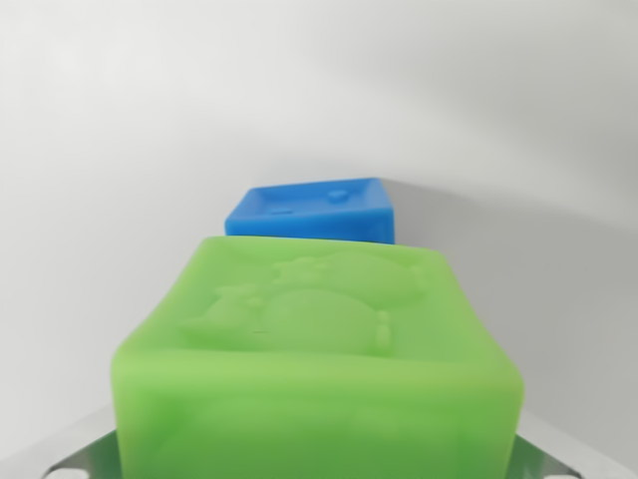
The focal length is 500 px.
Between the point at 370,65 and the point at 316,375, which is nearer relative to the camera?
the point at 316,375

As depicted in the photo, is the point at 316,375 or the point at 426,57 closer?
the point at 316,375

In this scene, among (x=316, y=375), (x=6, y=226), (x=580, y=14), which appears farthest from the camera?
(x=6, y=226)

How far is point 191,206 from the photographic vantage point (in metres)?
0.212

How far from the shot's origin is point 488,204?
21.2 cm

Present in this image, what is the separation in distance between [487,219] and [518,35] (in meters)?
0.072

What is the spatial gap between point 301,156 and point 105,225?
8.8 cm

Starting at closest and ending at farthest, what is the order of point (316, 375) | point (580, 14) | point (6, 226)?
point (316, 375) → point (580, 14) → point (6, 226)

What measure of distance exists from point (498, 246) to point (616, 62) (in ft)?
0.275

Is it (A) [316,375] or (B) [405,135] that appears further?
(B) [405,135]

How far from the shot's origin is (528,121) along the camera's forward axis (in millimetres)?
203

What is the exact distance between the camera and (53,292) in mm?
222

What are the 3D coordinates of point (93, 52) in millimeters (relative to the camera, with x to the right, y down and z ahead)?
(-90, -72, 195)

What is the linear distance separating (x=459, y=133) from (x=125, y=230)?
144 mm

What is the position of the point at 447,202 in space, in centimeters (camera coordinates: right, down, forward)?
(5.0, -1.6, 21.2)

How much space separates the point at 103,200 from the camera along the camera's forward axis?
21.1cm

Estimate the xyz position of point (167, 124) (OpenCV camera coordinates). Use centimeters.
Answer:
(-6.3, -4.7, 20.3)

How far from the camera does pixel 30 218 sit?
8.37 inches

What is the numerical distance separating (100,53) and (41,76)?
0.083ft

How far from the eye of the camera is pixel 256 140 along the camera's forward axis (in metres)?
0.204

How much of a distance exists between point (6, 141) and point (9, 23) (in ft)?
0.147

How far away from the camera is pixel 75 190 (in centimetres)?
20.9

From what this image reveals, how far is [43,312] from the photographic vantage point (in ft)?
0.735
